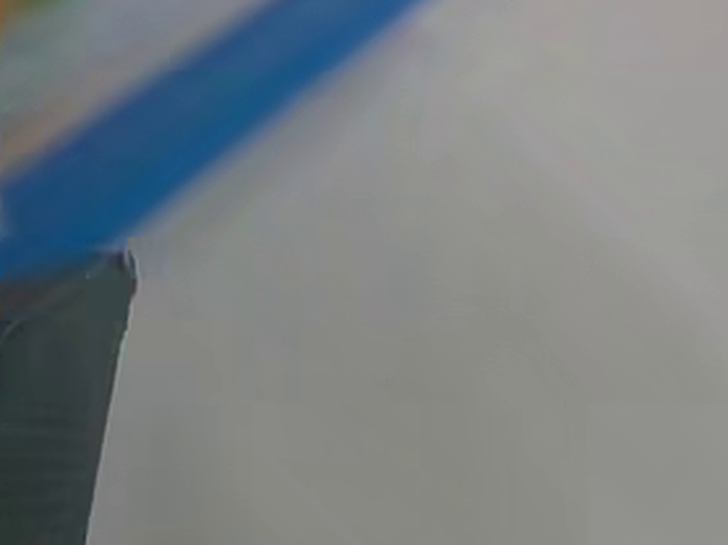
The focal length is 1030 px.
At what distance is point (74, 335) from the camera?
3.43 inches

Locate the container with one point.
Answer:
[71,123]

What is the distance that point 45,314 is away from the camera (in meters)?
0.082

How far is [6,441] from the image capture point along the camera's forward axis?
7.3cm

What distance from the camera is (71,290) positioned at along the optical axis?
8.8cm

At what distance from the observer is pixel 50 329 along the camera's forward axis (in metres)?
0.082
